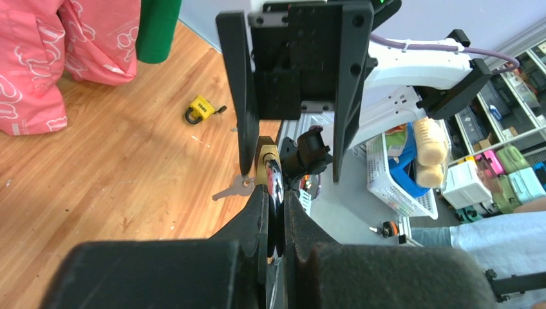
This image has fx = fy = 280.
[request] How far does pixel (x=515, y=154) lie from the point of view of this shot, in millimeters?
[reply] ~3501 mm
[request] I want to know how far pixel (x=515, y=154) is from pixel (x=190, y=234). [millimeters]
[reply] ~4389 mm
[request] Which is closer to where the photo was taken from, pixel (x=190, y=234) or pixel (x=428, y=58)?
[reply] pixel (x=428, y=58)
